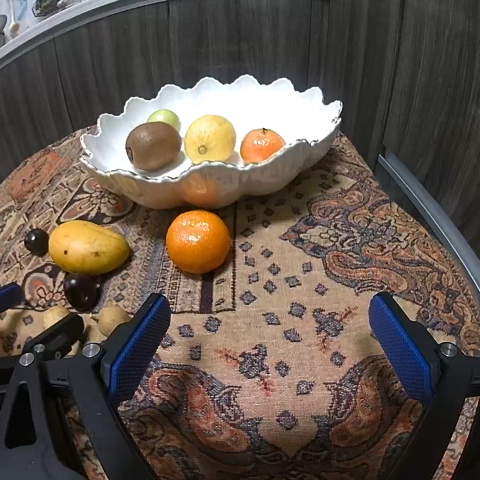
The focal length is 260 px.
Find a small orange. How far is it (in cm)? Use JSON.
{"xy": [197, 237], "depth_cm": 16.2}
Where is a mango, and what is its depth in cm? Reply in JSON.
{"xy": [80, 247], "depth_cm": 15.2}
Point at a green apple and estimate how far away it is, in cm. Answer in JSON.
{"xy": [164, 115], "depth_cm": 28.7}
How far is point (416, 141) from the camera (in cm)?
34.2
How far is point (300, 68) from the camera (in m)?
0.674
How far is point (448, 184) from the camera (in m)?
0.286
